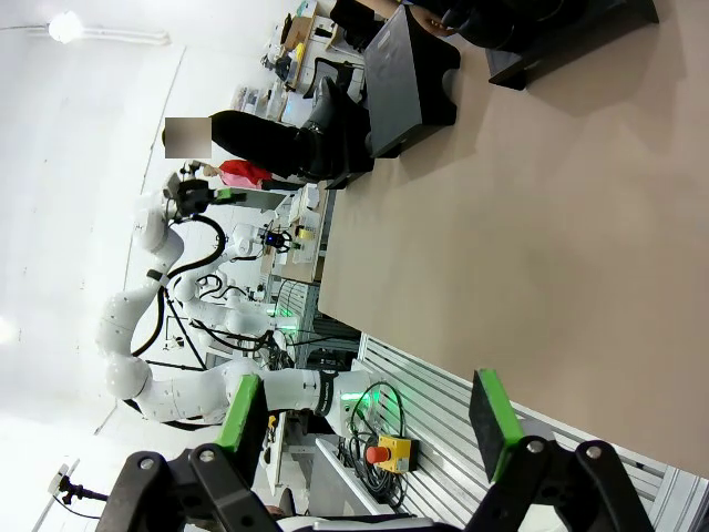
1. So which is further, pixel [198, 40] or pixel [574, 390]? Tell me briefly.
Comparing pixel [198, 40] with pixel [574, 390], the object at greater depth is pixel [198, 40].
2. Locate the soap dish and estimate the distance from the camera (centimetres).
The camera can't see the soap dish from here.
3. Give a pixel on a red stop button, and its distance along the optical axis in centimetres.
[386, 452], 79 centimetres
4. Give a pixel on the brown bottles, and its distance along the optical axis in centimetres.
I don't see any brown bottles in this image.
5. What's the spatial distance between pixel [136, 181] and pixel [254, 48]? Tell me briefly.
The straight-line distance between pixel [136, 181] and pixel [254, 48] is 254 centimetres.
